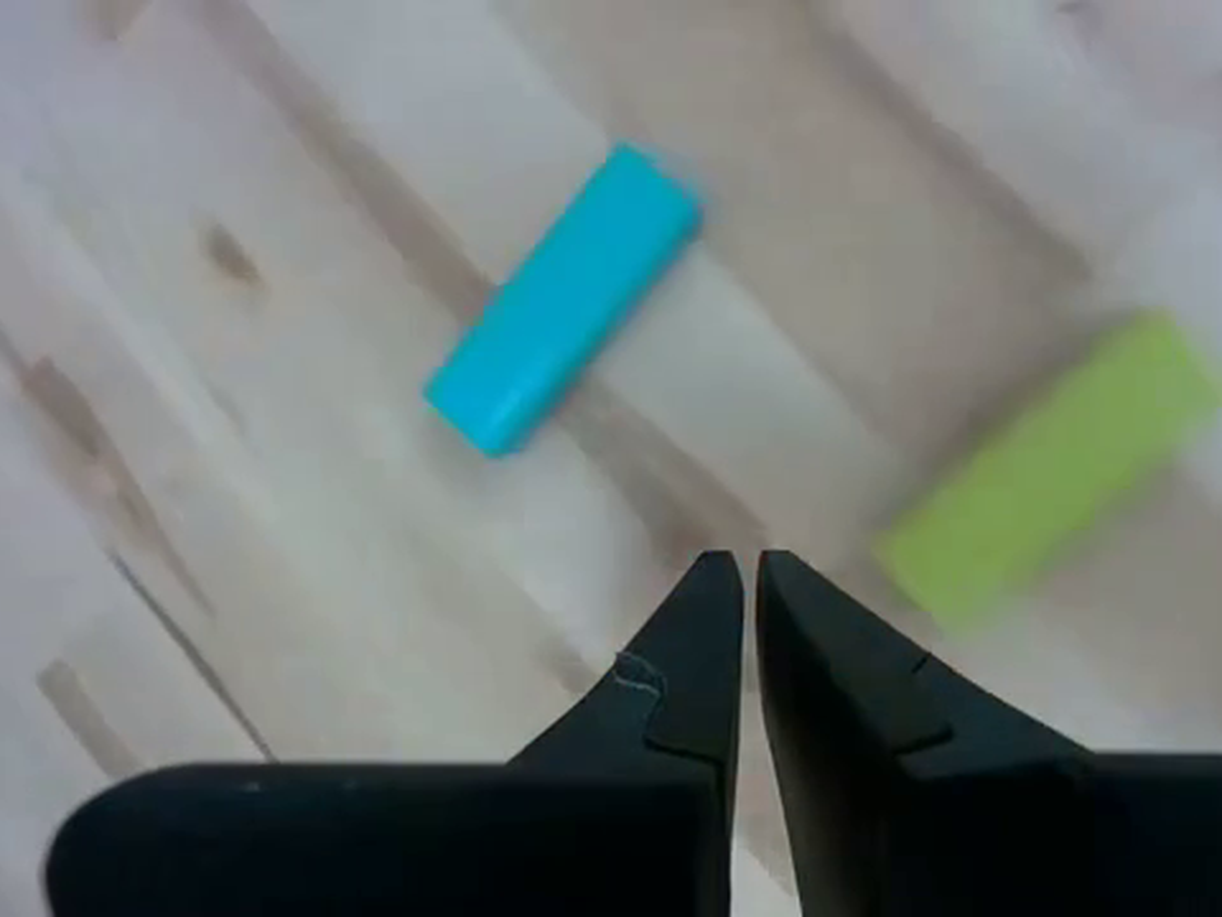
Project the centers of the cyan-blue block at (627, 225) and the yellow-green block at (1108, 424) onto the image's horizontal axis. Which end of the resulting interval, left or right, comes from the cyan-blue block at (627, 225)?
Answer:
Left.
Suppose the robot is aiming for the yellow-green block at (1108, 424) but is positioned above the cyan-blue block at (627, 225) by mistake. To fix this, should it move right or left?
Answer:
Right.
